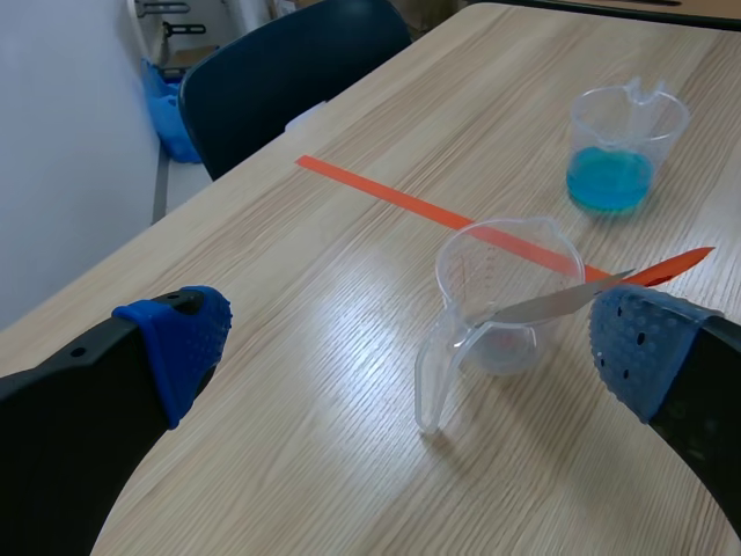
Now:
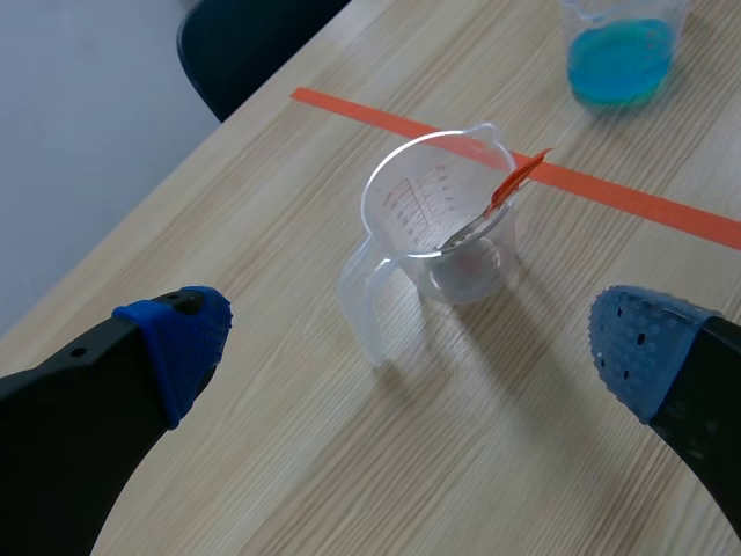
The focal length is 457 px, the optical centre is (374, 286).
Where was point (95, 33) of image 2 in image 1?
[40, 63]
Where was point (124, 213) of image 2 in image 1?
[49, 254]
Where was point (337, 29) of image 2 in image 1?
[338, 109]
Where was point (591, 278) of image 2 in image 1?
hidden
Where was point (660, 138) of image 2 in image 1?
[648, 244]
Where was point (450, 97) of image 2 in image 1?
[461, 186]
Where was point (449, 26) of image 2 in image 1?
[450, 125]
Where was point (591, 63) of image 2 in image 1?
[594, 177]
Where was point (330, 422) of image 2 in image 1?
[381, 491]
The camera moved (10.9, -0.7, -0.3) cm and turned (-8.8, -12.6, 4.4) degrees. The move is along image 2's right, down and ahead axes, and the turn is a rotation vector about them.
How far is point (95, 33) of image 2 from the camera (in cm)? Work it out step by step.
Same point in image 1: (40, 63)
Lens distortion: small
With the camera's turn undone = (40, 63) rotated by (8.8, 12.6, -4.4) degrees = (138, 28)
Parallax in x = 138 - 95 = 43 px
Pixels from centre = 138 - 374 = -236 px
Depth = (focal length × move right - pixels from centre × move ahead) / parallax = (457 × 10.9 - (-236) × (-0.3)) / 43 = (4981.3 - 70.8) / 43 = 4910.5 / 43 = 114.2 cm
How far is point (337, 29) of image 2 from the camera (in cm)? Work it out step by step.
Same point in image 1: (338, 109)
Lens distortion: small
With the camera's turn undone = (338, 109) rotated by (8.8, 12.6, -4.4) degrees = (423, 21)
Parallax in x = 423 - 337 = 86 px
Pixels from centre = 423 - 374 = 49 px
Depth = (focal length × move right - pixels from centre × move ahead) / parallax = (457 × 10.9 - 49 × (-0.3)) / 86 = (4981.3 - (-14.7)) / 86 = 4996 / 86 = 58.1 cm
